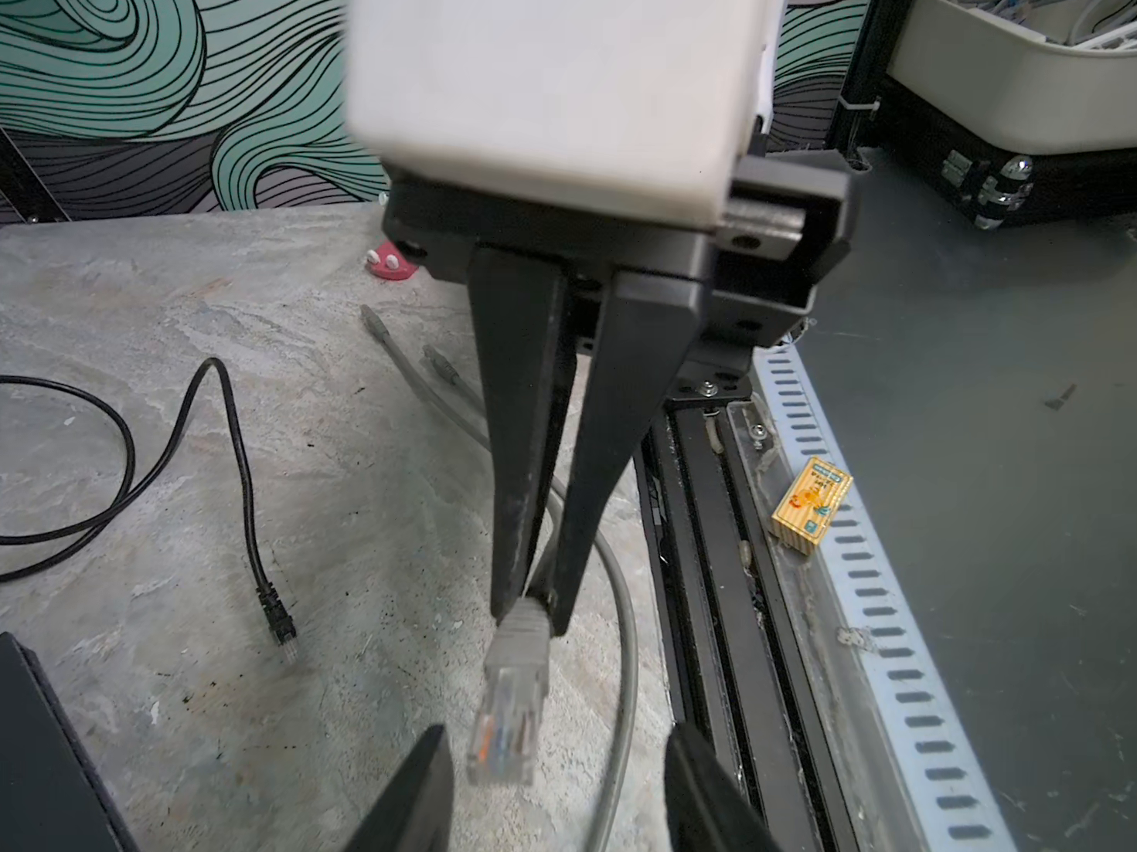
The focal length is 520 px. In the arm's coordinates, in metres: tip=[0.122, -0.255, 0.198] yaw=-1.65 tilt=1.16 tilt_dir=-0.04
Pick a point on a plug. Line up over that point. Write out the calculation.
Plug: pixel (504, 724)
Going straight down, the gripper lands at: (552, 747)
Error right in the image ≈ -0.008 m
Error up in the image ≈ 0.003 m
Image right, in the arm's axes = (cos(yaw), sin(yaw)) = (cos(-1.65), sin(-1.65)) = (-0.079, -0.997)
Image up, in the arm's axes = (-sin(yaw), cos(yaw)) = (0.997, -0.079)
Move = error right · image right + error up · image up = -0.008 · (-0.079, -0.997) + 0.003 · (0.997, -0.079) = (0.004, 0.008) m
Target = tip + move = (0.122, -0.255) + (0.004, 0.008) = (0.126, -0.247) m
Distance to move = √(0.004² + 0.008²) = 0.009 m
Lined up before moving (within 0.02 m)? 0.009 < 0.02, so yes
